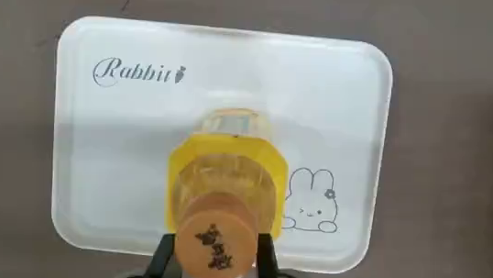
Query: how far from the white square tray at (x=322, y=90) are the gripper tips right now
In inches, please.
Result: 8.4
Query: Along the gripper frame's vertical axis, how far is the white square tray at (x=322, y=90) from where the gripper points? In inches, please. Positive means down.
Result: -2.6
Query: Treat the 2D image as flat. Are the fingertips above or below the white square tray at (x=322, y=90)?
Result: below
